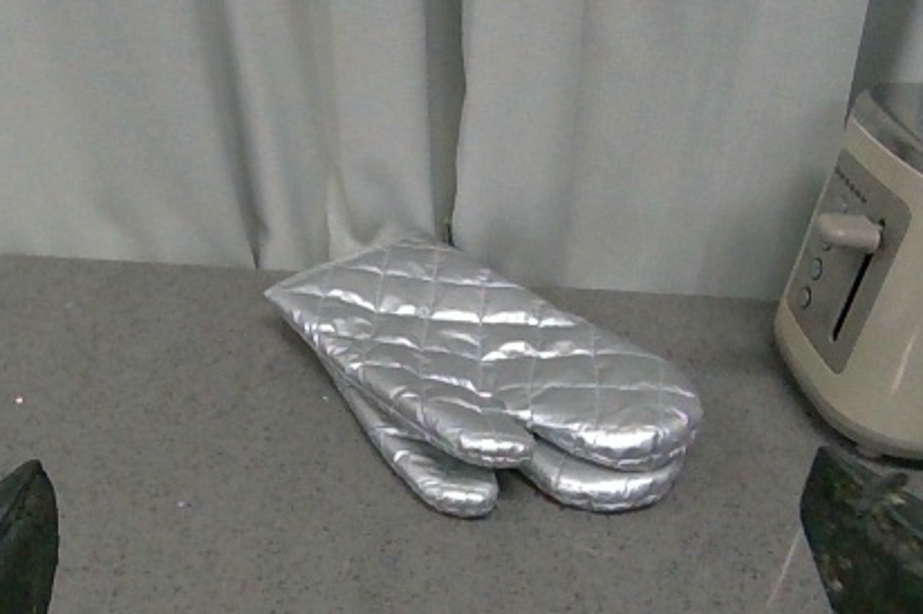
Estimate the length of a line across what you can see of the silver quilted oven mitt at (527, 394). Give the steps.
True size ≈ 27.2 cm
Edges: (300, 273), (674, 472)
Size in the image = √((674 − 300)² + (472 − 273)²) = 424 px
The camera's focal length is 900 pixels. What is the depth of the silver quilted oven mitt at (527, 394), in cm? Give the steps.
Depth = focal length × true size / size in the image = 900 × 27.2 / 424 = 57.7 cm
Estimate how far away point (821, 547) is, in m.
0.095
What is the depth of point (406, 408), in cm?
50.3
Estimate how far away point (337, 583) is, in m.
0.446
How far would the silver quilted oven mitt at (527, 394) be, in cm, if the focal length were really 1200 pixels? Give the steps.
Depth = focal length × true size / size in the image = 1200 × 27.2 / 424 = 77.0 cm
